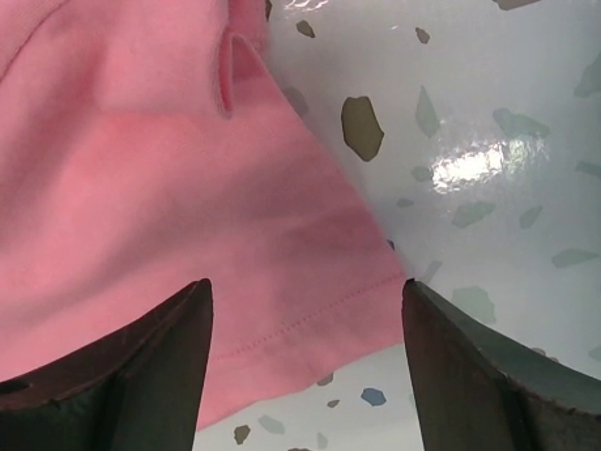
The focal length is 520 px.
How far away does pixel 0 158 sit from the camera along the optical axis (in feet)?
0.486

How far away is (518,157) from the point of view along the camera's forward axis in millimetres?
161

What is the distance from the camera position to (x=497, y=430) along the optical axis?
74 millimetres

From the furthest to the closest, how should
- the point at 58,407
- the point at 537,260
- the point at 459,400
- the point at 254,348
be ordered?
1. the point at 254,348
2. the point at 537,260
3. the point at 459,400
4. the point at 58,407

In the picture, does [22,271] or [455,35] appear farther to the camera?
[22,271]

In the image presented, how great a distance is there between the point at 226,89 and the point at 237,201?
1.79 inches

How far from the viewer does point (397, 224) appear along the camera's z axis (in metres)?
0.172

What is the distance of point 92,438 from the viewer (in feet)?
0.226

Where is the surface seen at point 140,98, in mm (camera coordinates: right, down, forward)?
(-42, -33, 135)

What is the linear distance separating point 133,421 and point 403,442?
5.76 inches

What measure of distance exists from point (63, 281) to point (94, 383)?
0.111 meters

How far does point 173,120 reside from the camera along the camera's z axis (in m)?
0.150

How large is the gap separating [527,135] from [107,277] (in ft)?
0.480

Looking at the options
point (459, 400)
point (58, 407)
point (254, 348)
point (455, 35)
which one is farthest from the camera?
point (254, 348)

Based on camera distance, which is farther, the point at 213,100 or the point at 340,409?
the point at 340,409

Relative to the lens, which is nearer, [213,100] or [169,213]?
[213,100]

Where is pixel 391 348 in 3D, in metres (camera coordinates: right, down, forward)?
(0.033, 0.045, 0.188)

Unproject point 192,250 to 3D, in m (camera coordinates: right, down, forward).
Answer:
(-0.037, 0.009, 0.177)

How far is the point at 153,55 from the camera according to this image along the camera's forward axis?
0.125 metres

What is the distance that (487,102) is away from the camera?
0.513 ft

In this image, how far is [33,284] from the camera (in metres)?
0.175

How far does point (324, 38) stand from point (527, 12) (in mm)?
59
